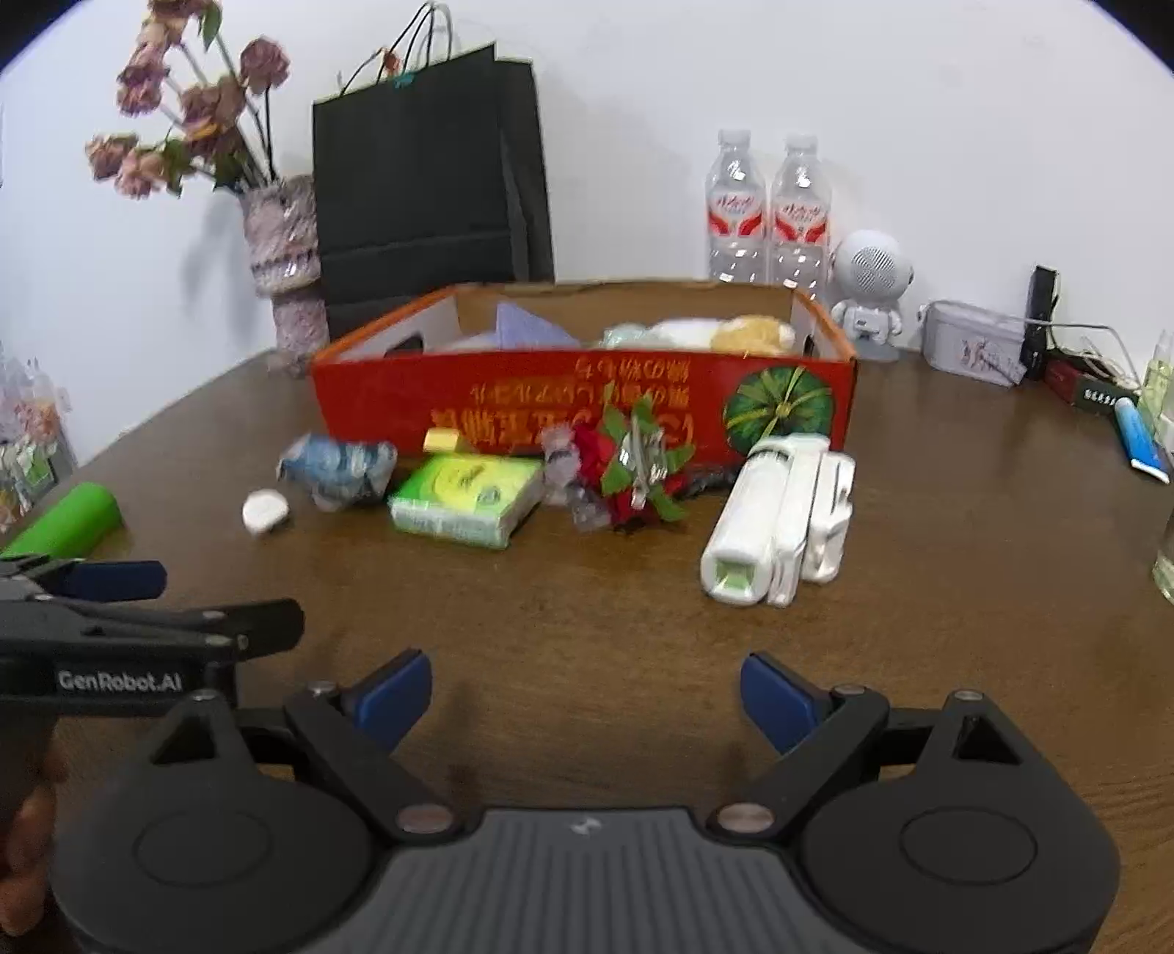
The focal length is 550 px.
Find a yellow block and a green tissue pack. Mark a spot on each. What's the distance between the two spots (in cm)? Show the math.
Yellow block: pixel (442, 439), depth ≈ 28.6 cm
Green tissue pack: pixel (469, 496), depth ≈ 25.0 cm
Gap across the image ≈ 4.1 cm
Depth gap = 28.6 − 25.0 = 3.6 cm
Distance = √(gap across the image² + depth gap²) = √(4.1² + 3.6²) = 5.5 cm
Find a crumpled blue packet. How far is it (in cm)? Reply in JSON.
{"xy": [338, 466], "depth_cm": 28.0}
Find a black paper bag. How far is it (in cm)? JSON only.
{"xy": [426, 176], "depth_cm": 44.5}
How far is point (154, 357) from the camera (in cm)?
81.9
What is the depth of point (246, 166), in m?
0.45
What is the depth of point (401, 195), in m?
0.46
